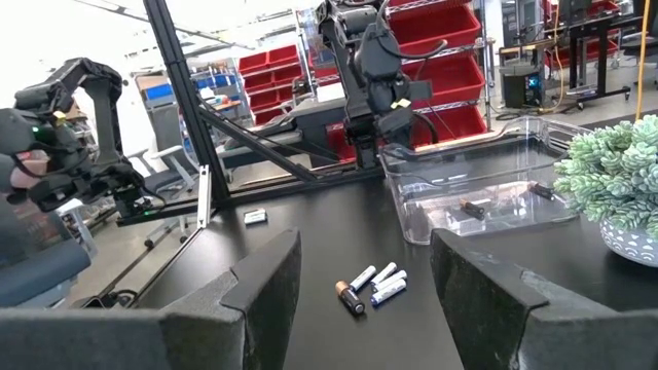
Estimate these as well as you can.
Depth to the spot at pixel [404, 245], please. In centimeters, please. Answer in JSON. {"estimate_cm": 44.6}
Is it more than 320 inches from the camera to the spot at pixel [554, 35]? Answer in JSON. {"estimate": false}
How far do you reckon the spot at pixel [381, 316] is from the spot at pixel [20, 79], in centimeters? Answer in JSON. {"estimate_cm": 416.8}
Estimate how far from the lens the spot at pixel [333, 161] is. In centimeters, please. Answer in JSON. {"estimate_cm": 97.6}
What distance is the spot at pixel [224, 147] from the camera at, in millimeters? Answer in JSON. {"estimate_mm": 990}
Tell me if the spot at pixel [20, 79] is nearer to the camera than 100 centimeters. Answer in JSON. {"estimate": false}
